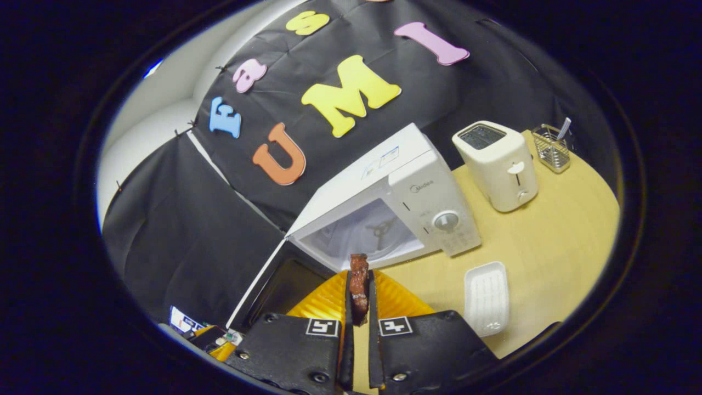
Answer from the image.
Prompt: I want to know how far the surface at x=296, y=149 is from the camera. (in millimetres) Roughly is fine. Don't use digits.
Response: seven hundred eighty-one millimetres

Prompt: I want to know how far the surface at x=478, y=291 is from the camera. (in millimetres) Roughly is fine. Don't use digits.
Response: two hundred eight millimetres

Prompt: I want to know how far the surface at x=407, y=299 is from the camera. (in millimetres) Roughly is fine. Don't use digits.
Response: ninety millimetres

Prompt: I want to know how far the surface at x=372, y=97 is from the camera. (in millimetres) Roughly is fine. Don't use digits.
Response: five hundred seventy-five millimetres

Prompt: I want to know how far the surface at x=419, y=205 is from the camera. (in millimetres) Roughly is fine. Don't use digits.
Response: two hundred forty-two millimetres

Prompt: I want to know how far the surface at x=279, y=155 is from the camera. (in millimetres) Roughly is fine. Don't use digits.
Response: eight hundred sixteen millimetres

